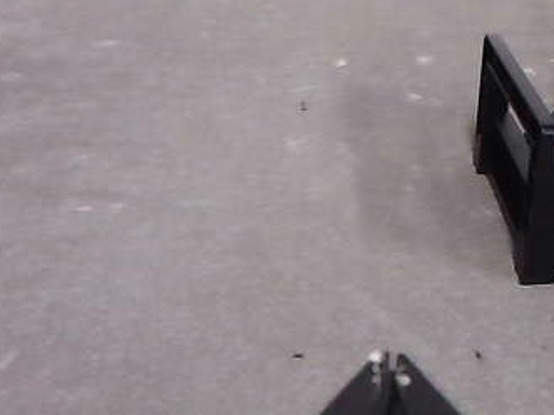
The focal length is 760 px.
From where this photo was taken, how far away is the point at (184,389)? 0.292 metres
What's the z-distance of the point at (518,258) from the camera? 0.334 metres
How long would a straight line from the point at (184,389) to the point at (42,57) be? 0.377 metres
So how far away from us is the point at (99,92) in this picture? 0.535 metres
